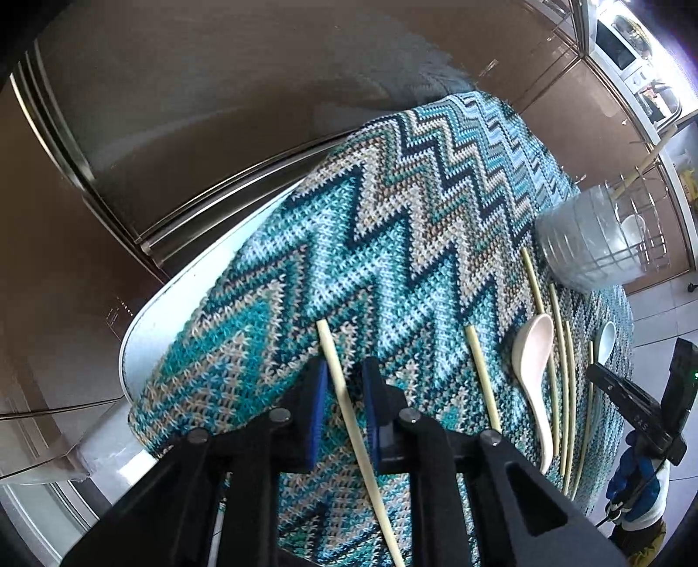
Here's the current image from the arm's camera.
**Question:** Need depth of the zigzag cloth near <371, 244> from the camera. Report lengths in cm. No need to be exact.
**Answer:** approximately 14 cm

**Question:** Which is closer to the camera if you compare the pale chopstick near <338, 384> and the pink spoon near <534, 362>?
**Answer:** the pale chopstick

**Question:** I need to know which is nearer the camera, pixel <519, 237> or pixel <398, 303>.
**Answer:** pixel <398, 303>

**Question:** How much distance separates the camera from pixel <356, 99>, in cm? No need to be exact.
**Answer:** approximately 18 cm

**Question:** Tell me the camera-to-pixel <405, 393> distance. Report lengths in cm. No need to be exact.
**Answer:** approximately 13 cm

